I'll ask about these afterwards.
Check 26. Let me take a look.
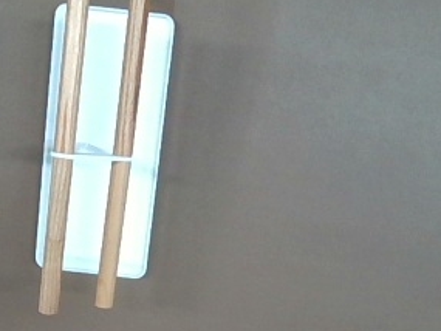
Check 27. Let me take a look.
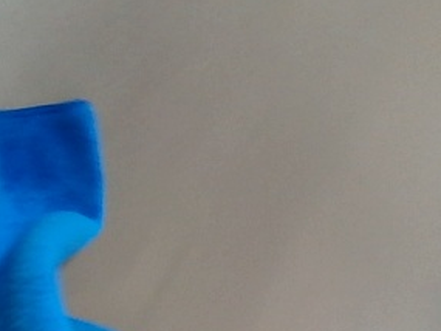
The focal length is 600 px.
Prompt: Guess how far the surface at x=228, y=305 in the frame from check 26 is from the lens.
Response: 22 inches

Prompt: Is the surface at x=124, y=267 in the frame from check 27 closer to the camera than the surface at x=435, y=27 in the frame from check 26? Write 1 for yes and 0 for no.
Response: 1

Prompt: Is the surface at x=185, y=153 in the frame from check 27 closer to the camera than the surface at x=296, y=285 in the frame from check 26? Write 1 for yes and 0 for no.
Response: 1

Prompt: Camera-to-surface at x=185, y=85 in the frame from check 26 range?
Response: 22 inches

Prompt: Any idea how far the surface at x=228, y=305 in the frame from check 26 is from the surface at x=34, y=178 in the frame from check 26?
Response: 9 inches

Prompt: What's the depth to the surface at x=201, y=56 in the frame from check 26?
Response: 22 inches

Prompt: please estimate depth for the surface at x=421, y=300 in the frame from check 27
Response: 20 inches

